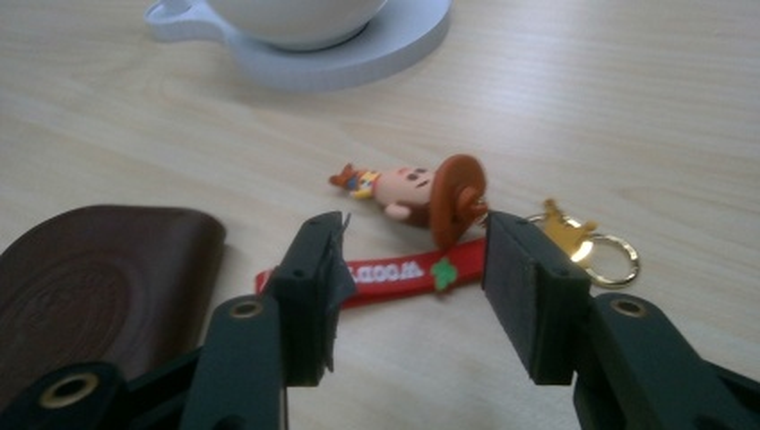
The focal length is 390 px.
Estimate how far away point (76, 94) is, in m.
0.290
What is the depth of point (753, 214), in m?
0.148
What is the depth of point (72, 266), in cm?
14.8
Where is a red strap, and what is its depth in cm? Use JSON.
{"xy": [402, 276], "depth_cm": 14.9}
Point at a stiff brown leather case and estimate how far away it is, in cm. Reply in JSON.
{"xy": [110, 269], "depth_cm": 14.6}
